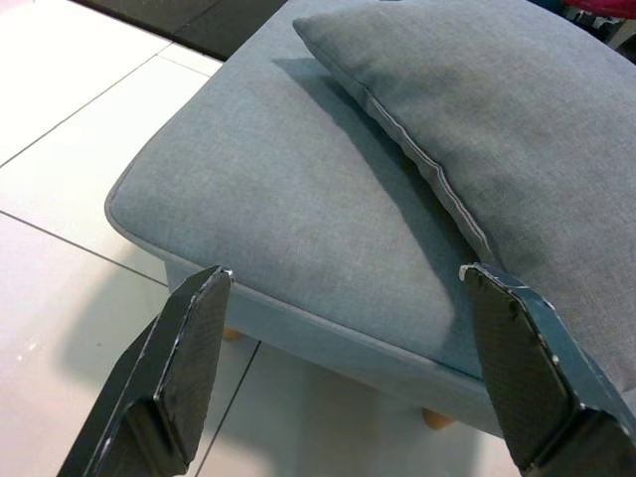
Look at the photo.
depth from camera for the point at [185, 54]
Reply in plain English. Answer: From where the picture was taken, the point at [185, 54] is about 99.5 centimetres away.
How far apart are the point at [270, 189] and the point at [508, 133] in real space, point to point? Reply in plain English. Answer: The estimated distance from the point at [508, 133] to the point at [270, 189] is 18.8 centimetres.
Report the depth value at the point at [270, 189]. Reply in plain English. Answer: The camera is separated from the point at [270, 189] by 34.3 centimetres.
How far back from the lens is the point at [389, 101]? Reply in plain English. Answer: Judging by eye, the point at [389, 101] is 35.0 centimetres from the camera.
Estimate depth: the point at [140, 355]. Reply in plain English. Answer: Looking through the camera, the point at [140, 355] is about 7.4 centimetres away.
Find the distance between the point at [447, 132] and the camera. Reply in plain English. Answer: The distance from the camera to the point at [447, 132] is 31.0 centimetres.
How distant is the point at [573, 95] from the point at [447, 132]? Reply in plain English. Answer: The distance separating the point at [447, 132] and the point at [573, 95] is roughly 8.9 centimetres.
